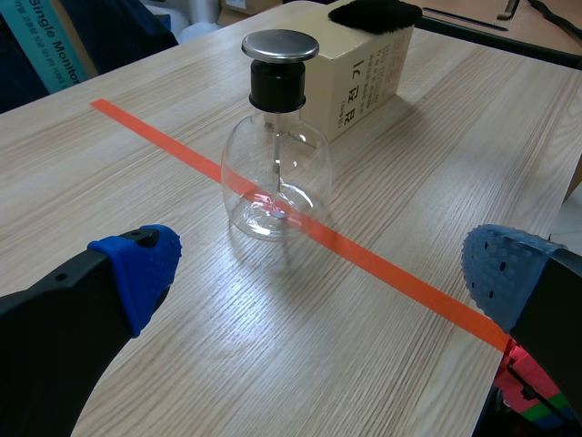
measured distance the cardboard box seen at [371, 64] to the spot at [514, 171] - 20 cm
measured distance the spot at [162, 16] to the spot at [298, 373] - 246 cm
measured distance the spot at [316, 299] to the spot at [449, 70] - 46 cm
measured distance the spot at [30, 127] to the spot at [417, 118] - 48 cm
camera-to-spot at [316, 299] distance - 28 cm
